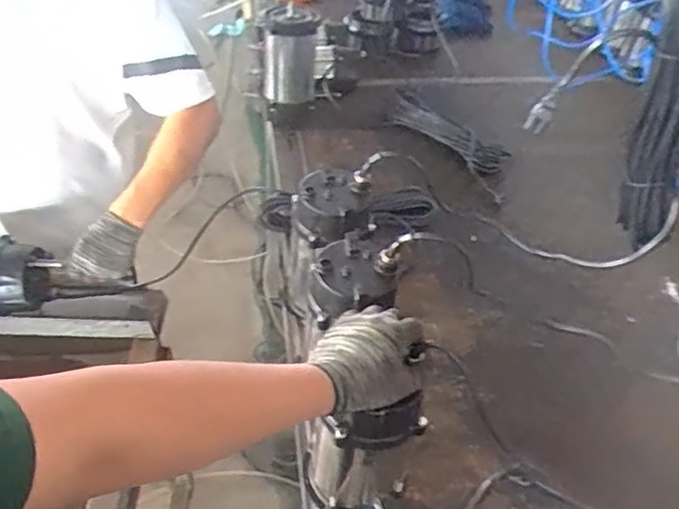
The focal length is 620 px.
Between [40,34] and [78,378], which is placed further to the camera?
[40,34]

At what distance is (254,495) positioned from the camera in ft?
5.28

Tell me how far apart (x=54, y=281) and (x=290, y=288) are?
1.328 ft

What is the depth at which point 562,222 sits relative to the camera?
141.0 centimetres

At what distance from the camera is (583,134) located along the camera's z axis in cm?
144.3

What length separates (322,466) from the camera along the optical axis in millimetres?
849

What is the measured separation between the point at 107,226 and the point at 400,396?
592 mm

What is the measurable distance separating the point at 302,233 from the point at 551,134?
77.3 centimetres

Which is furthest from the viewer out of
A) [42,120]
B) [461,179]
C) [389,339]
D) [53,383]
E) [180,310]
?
[180,310]

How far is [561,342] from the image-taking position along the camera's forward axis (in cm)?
107.4

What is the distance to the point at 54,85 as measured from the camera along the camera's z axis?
100.6cm

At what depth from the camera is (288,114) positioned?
1.46 meters

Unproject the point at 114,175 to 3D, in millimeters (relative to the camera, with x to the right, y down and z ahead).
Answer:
(-431, -151, 1168)

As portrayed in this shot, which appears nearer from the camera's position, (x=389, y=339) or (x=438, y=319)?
(x=389, y=339)

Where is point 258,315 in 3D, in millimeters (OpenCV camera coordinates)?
(-293, 220, 2223)

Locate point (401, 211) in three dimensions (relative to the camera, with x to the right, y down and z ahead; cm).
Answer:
(12.3, -8.5, 124.9)

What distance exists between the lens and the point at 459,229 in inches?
49.57

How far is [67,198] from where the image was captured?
45.52 inches

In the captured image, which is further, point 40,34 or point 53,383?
point 40,34

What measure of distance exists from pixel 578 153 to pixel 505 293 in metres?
0.47

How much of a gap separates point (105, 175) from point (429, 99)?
2.945ft

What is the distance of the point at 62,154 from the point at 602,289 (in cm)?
102.2

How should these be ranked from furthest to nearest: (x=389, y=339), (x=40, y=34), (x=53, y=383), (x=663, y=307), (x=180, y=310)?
1. (x=180, y=310)
2. (x=663, y=307)
3. (x=40, y=34)
4. (x=389, y=339)
5. (x=53, y=383)
